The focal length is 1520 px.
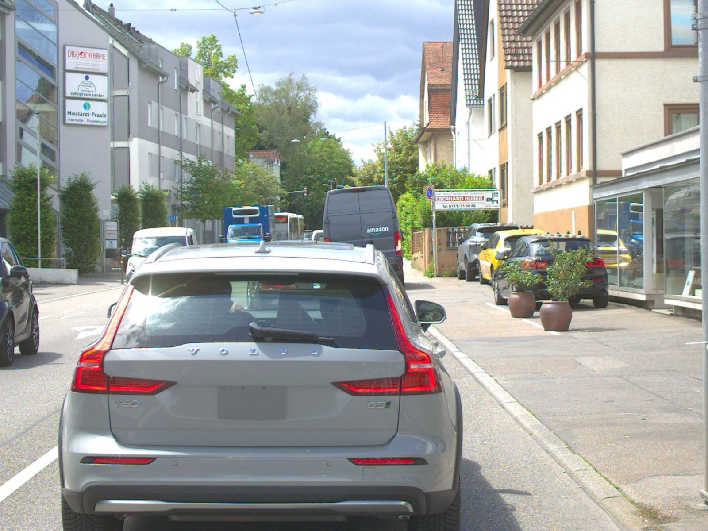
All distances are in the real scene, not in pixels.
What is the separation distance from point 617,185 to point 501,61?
30359mm

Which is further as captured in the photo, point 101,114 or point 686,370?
point 101,114

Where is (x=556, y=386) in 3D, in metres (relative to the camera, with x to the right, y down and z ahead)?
(2.01, 1.19, 15.05)

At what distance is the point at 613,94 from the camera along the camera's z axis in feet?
122

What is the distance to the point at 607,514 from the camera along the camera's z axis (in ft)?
27.7

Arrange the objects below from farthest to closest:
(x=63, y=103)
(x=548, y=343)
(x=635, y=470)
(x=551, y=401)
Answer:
(x=63, y=103) → (x=548, y=343) → (x=551, y=401) → (x=635, y=470)

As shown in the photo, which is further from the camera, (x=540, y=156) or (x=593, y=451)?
(x=540, y=156)

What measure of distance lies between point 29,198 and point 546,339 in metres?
33.3

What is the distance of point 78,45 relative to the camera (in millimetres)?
61316

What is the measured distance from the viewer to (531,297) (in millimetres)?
26623

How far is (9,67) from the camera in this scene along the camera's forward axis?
60.1 meters

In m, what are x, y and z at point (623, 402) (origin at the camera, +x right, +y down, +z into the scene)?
(2.40, 1.21, 13.51)

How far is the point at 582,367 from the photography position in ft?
56.2

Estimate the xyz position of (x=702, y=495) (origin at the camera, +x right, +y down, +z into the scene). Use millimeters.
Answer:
(2001, 1314, 8719)

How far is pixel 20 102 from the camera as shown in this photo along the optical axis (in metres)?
59.8

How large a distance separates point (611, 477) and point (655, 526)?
1.60 metres

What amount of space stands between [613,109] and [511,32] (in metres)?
20.6

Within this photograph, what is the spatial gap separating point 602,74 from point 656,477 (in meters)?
28.7

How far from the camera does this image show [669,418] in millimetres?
12431

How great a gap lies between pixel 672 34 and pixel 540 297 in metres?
12.9

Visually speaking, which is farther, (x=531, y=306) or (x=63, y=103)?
(x=63, y=103)

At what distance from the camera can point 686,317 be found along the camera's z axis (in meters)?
25.4

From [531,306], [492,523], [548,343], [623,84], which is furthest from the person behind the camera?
[623,84]
